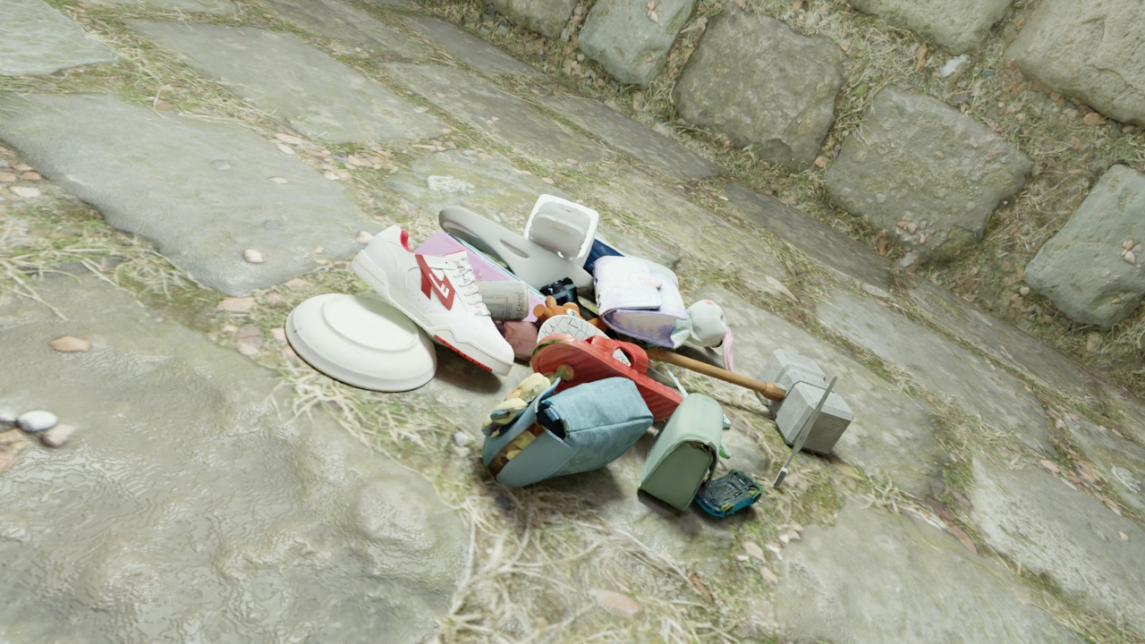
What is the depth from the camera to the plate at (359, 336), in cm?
96.8
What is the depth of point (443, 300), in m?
0.973
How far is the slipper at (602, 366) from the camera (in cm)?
100.2
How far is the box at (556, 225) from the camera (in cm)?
127.7
